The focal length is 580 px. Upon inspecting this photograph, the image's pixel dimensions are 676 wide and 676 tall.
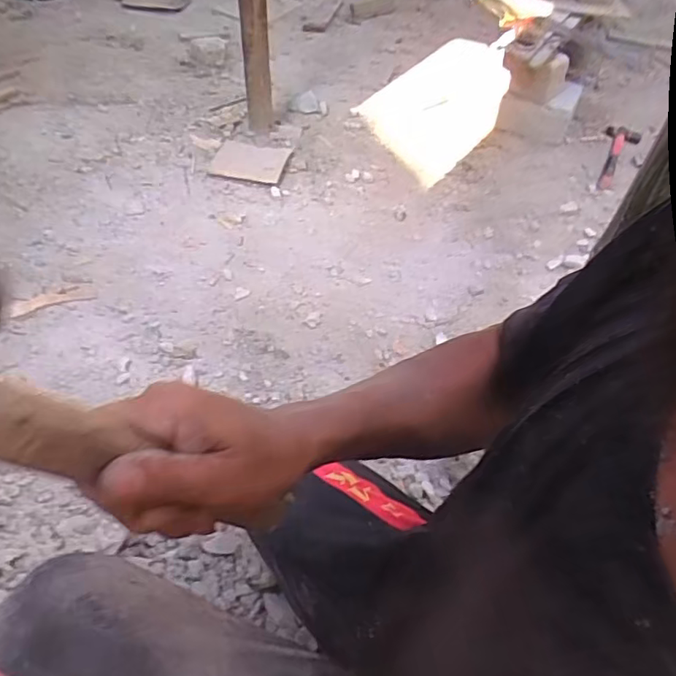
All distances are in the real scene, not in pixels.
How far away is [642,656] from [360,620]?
39.3cm

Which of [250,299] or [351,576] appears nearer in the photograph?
[351,576]

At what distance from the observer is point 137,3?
204.3cm

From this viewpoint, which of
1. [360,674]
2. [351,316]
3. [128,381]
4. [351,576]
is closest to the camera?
[360,674]

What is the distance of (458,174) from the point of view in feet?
4.73

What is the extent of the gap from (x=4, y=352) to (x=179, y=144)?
0.69m

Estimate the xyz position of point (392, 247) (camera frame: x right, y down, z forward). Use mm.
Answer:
(118, -197, 1254)

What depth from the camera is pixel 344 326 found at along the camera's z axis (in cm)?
112.1

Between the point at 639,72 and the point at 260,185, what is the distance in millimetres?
1288

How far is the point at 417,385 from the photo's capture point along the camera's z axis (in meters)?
0.42

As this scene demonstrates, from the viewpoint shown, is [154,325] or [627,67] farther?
[627,67]

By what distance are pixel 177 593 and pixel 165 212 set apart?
104.9 centimetres

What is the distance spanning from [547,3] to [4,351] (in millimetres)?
1531

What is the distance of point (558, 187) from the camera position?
1444 millimetres

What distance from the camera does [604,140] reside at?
62.33 inches

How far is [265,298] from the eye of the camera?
1.14 meters

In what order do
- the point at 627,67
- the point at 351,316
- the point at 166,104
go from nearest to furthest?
1. the point at 351,316
2. the point at 166,104
3. the point at 627,67

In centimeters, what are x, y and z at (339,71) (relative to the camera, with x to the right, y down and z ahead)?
(0.6, -81.7, 177.1)

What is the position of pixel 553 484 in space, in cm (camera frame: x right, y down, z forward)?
(8.8, 5.9, 23.5)

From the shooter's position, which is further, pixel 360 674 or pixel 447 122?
pixel 447 122

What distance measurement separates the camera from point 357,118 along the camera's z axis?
1.58 metres

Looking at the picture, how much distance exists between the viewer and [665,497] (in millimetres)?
191

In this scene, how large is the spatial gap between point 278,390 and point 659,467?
0.85 m
